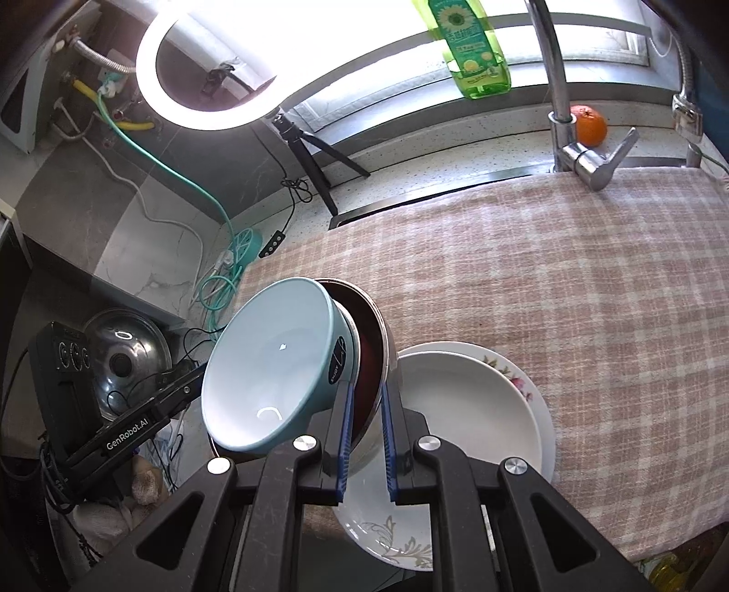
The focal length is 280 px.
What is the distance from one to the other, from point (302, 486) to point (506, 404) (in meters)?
0.172

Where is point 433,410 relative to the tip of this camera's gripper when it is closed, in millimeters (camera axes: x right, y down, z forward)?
(59, 48, 107)

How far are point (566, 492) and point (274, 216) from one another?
72.7 cm

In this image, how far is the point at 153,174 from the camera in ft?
1.612

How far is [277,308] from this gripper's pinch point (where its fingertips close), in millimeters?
80

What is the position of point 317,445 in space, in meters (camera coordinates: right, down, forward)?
(-0.014, 0.038, 0.077)

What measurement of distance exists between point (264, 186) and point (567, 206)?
585 mm

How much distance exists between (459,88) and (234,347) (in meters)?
0.455

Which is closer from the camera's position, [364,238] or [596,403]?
[596,403]

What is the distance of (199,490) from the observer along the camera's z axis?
5.3cm

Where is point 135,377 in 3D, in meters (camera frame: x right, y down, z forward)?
(-0.601, 0.158, 0.538)

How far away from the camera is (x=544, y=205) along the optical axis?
0.259 m

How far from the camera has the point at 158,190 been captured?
0.519 meters

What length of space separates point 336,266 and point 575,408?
33.7 centimetres

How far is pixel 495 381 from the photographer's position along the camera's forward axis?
0.188 m

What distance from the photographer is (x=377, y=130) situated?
16.34 inches

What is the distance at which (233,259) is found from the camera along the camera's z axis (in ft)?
1.907

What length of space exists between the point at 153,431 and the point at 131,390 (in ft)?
2.108

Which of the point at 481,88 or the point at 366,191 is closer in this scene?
the point at 481,88

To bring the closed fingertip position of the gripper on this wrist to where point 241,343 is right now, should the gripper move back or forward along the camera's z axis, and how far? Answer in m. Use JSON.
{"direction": "forward", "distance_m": 0.051}

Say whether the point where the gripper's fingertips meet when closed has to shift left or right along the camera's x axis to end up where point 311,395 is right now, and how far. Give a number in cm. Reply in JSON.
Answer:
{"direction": "left", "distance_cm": 2.4}

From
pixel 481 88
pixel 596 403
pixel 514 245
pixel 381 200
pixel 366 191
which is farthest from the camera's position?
pixel 366 191

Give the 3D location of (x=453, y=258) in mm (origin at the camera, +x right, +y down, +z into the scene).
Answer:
(96, -64, 294)

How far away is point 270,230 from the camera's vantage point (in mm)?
610

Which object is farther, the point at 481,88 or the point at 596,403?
the point at 481,88

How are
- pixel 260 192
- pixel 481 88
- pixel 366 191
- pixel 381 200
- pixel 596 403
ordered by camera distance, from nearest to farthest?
pixel 596 403 < pixel 481 88 < pixel 381 200 < pixel 366 191 < pixel 260 192

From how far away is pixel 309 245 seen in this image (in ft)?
1.467
